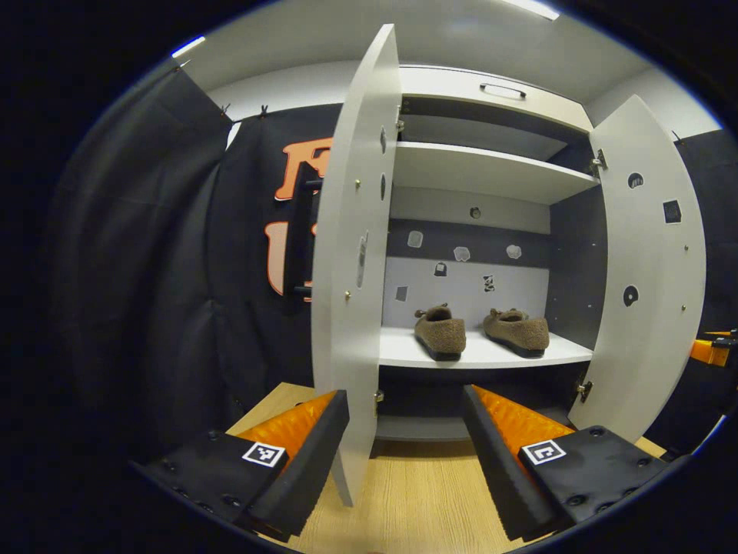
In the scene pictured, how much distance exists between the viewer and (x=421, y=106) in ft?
1.332

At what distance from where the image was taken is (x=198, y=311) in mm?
795

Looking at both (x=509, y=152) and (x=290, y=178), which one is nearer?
(x=509, y=152)

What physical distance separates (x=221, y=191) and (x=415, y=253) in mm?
843

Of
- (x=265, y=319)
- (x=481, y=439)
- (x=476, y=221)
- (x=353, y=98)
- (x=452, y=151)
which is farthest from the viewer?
(x=265, y=319)

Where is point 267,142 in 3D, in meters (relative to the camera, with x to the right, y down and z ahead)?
(-0.457, -0.643, 0.844)

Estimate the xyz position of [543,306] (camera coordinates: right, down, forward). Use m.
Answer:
(0.546, 0.106, 0.631)

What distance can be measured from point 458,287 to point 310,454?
0.654m

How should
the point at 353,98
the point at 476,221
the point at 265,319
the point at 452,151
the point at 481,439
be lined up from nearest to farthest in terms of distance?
the point at 481,439
the point at 353,98
the point at 452,151
the point at 476,221
the point at 265,319

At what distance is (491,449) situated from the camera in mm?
72

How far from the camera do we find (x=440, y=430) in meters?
0.480

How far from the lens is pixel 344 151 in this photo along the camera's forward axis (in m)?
0.155

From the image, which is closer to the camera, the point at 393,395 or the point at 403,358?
the point at 403,358

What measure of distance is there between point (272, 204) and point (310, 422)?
36.12 inches

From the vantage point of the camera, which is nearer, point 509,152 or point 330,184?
point 330,184

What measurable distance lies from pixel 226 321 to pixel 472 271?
36.93 inches

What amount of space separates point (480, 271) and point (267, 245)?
751mm

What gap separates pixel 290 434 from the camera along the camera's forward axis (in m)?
0.091

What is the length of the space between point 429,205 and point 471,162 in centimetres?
21.9

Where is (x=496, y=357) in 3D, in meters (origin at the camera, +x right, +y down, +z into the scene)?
(0.256, 0.189, 0.431)

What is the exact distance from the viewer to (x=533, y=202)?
0.619 m

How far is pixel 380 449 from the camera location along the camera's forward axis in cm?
53.4

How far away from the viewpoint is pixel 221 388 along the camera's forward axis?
853 millimetres
